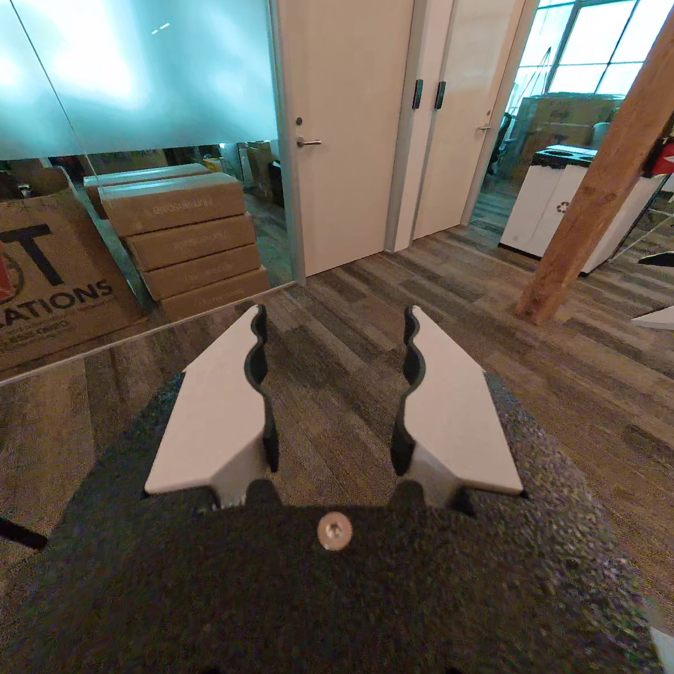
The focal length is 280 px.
Comparing the point at x=392, y=260 with the point at x=517, y=180, the nearer to the camera is the point at x=392, y=260.
With the point at x=104, y=38 set to zero depth, the point at x=276, y=0 sits at 0.20 m.
Comparing the point at x=376, y=6 with the point at x=343, y=263, the nearer to the camera is the point at x=376, y=6.
The point at x=392, y=260 and the point at x=104, y=38 sit about 2.06 m from each other.
Relative to the camera, the point at x=398, y=174 sits at a depth of 2.23 m.
The distance of the point at x=398, y=174 from the point at x=276, y=0 is about 1.25 m.
The real-world distance between the point at x=343, y=263 and the point at x=517, y=180 is approximately 4.02 m.
